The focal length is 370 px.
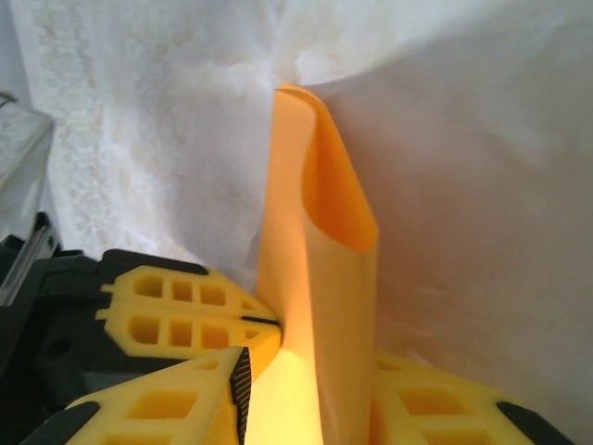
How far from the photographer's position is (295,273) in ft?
0.421

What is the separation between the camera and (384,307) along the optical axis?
10.5 centimetres

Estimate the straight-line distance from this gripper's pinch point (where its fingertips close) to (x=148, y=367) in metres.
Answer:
0.048

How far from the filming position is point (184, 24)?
155 mm

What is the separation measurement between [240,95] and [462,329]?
0.352ft

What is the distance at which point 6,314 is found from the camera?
4.24 inches

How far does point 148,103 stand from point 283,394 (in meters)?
0.167

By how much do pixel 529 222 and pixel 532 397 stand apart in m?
0.039

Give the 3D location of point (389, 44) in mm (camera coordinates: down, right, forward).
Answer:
(-44, 22, 86)

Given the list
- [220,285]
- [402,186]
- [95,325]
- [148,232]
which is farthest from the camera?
[148,232]

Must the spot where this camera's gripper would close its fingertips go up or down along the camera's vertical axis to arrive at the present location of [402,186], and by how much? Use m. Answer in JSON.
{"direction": "up", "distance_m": 0.045}

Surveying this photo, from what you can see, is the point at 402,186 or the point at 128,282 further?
the point at 128,282

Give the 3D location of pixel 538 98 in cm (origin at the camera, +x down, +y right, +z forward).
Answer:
(-2.4, 4.5, 6.6)

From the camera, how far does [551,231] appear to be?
69mm

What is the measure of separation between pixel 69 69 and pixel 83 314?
0.967 ft

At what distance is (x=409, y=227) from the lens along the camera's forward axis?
93 millimetres

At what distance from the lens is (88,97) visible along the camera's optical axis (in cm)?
29.3

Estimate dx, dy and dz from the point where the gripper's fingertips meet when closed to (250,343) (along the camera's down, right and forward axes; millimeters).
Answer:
(7, -17, 38)

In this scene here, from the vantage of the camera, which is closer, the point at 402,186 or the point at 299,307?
the point at 402,186

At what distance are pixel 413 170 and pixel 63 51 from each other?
0.363m

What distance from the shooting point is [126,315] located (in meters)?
0.120

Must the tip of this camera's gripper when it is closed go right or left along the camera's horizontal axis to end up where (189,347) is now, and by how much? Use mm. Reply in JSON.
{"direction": "left", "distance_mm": 36}

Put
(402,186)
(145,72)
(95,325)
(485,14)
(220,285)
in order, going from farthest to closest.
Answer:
(145,72) > (220,285) > (95,325) > (402,186) > (485,14)

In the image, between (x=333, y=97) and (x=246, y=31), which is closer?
(x=333, y=97)

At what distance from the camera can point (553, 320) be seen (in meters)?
0.073

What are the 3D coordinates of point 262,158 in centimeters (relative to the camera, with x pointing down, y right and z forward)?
(-2.5, -1.2, 13.4)

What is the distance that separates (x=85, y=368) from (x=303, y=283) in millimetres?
70
